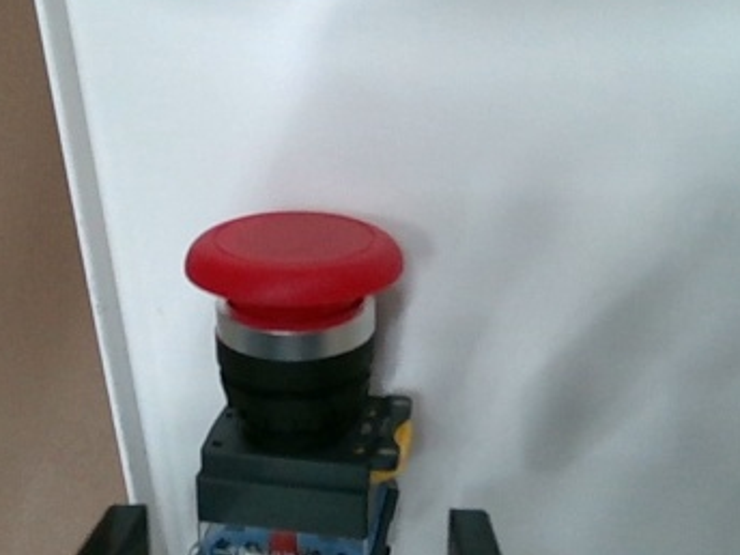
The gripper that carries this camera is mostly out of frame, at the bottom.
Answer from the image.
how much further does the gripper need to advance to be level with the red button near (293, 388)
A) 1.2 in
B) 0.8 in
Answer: B) 0.8 in
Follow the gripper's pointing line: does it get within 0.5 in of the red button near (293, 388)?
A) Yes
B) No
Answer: B) No
